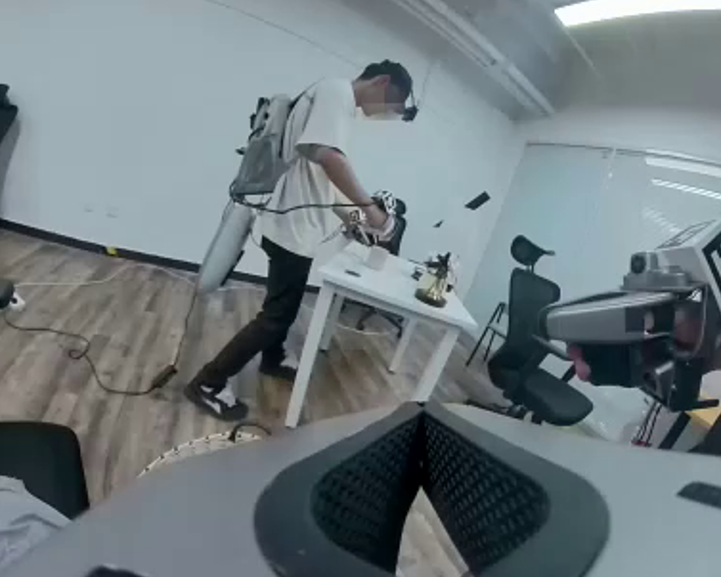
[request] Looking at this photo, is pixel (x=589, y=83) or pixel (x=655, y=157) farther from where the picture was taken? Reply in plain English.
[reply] Comparing pixel (x=655, y=157) and pixel (x=589, y=83), the more distant object is pixel (x=589, y=83).
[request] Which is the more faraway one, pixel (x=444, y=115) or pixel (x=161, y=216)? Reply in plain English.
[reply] When pixel (x=444, y=115) and pixel (x=161, y=216) are compared by camera distance, the farther is pixel (x=444, y=115).
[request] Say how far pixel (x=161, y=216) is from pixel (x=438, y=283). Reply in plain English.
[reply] The segment joining pixel (x=161, y=216) and pixel (x=438, y=283) has a length of 7.5 feet.
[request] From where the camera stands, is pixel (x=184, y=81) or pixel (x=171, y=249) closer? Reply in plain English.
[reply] Between pixel (x=171, y=249) and pixel (x=184, y=81), the nearer to the camera turns out to be pixel (x=184, y=81).
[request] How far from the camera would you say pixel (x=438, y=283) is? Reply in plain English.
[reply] From the lens, pixel (x=438, y=283) is about 3.5 feet away.
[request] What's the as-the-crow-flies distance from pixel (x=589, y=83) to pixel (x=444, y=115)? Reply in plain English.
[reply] Taking depth into account, pixel (x=589, y=83) and pixel (x=444, y=115) are 5.4 feet apart.
